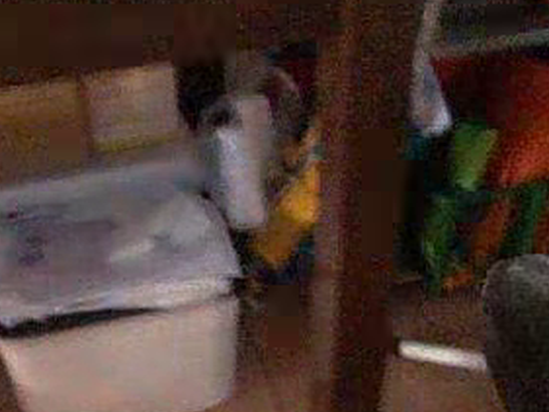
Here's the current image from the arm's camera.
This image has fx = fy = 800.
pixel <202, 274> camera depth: 96.2 cm
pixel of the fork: not in frame
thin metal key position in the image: not in the image
